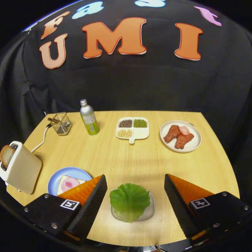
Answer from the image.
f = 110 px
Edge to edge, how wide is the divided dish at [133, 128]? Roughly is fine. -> My estimate is 6 in.
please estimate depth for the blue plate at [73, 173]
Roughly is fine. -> About 14 in from the camera.
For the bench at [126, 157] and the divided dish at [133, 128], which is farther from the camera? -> The divided dish, I'd say.
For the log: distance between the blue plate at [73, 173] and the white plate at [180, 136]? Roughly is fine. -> The distance is about 19 in.
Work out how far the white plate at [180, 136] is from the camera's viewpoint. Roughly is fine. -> Close to 19 in.
